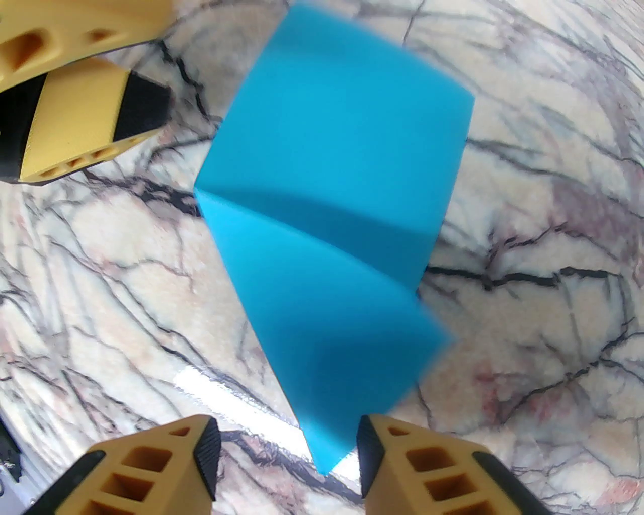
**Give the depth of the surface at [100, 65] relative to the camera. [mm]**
93

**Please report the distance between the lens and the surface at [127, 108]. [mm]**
101

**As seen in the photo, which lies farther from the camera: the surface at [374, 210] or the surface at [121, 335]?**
surface at [121, 335]

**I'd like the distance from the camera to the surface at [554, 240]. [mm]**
119

